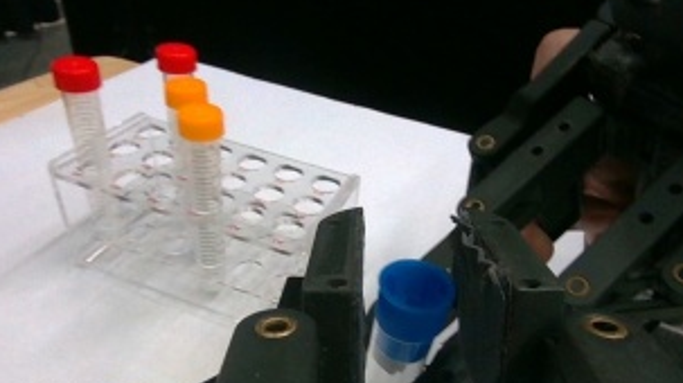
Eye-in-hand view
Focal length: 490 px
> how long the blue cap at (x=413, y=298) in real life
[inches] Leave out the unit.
1.0
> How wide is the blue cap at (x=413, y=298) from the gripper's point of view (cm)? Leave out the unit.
1.7
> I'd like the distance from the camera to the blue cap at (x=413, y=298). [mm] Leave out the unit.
108
